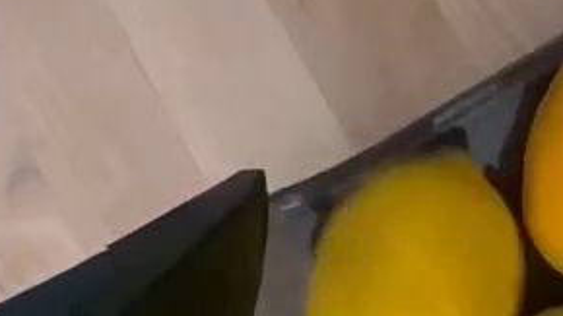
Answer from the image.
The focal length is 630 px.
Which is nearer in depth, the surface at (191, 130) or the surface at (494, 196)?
the surface at (494, 196)
